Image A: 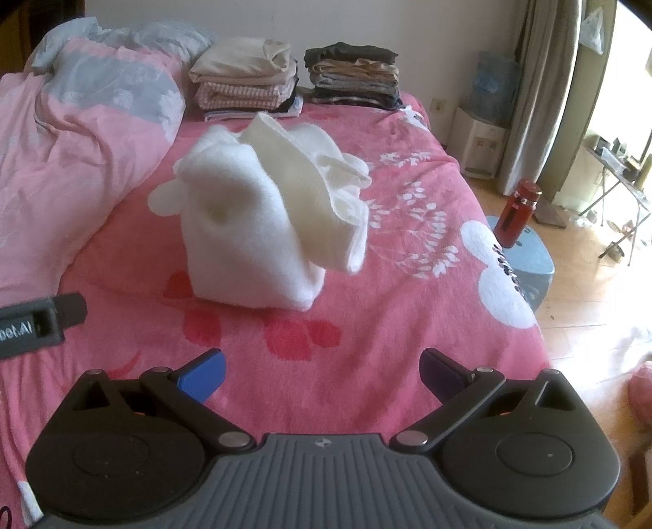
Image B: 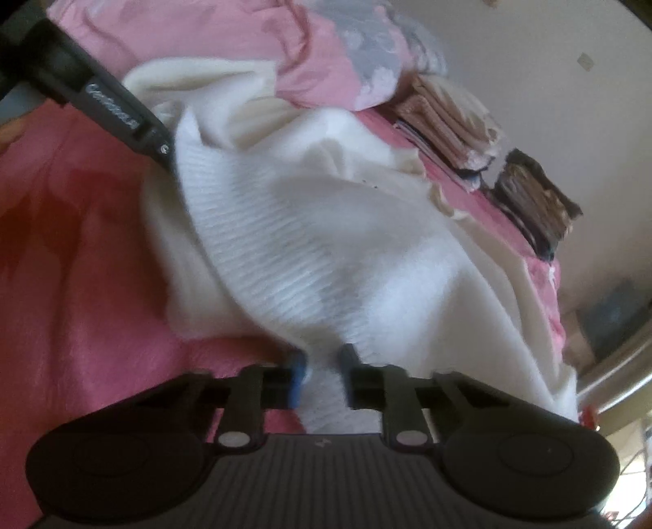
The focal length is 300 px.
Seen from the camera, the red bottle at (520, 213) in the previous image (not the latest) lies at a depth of 67.5 cm.
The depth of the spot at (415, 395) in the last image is 7.6 cm.
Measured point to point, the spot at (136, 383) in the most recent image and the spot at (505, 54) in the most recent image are 178.0 cm apart.
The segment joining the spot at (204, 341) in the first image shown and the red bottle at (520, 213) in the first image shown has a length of 76.9 cm.
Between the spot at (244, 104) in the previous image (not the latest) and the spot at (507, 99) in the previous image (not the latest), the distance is 129.7 cm.
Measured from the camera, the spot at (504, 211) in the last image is 69.1 cm away.
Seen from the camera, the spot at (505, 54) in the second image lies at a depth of 103.0 cm.
